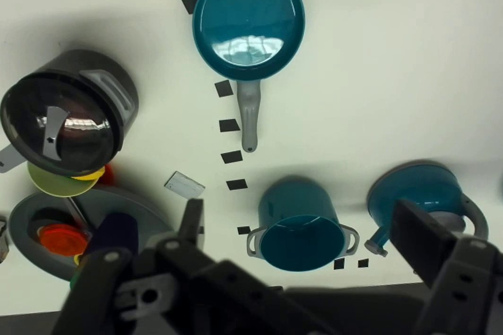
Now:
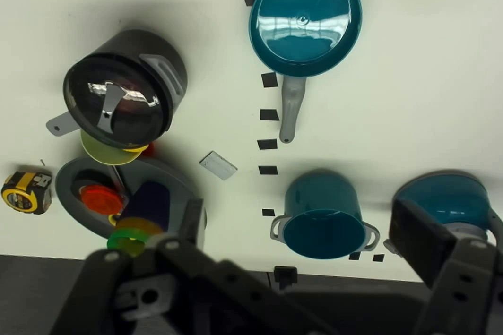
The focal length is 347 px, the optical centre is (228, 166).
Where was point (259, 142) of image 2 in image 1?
[223, 155]
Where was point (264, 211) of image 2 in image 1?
[239, 229]
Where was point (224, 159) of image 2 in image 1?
[190, 179]
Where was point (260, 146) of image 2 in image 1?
[225, 159]
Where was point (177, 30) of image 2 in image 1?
[121, 47]
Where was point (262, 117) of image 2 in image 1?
[222, 129]
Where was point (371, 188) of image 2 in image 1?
[343, 189]
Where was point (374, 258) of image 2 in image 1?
[359, 264]
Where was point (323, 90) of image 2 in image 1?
[279, 92]
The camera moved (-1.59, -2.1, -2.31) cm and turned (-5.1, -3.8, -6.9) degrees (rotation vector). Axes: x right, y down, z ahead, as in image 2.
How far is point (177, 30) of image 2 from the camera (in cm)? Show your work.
In image 1: (121, 47)
Lens distortion: small
With the camera's turn undone = (121, 47) rotated by (5.1, 3.8, 6.9) degrees = (159, 3)
Parallax in y = 3 − 30 = -27 px
Pixels from centre = 3 − 166 = -163 px
Depth = (focal length × move down − pixels from centre × move ahead) / parallax = (347 × (-2.1) − (-163) × (-2.31)) / (-27) = (-728.7 − 376.53) / (-27) = -1105.23 / (-27) = 40.9 cm
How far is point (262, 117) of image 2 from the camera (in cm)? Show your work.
In image 1: (222, 129)
Lens distortion: small
With the camera's turn undone = (222, 129) rotated by (5.1, 3.8, 6.9) degrees = (252, 98)
Parallax in y = 98 − 117 = -19 px
Pixels from centre = 98 − 166 = -68 px
Depth = (focal length × move down − pixels from centre × move ahead) / parallax = (347 × (-2.1) − (-68) × (-2.31)) / (-19) = (-728.7 − 157.08) / (-19) = -885.78 / (-19) = 46.6 cm
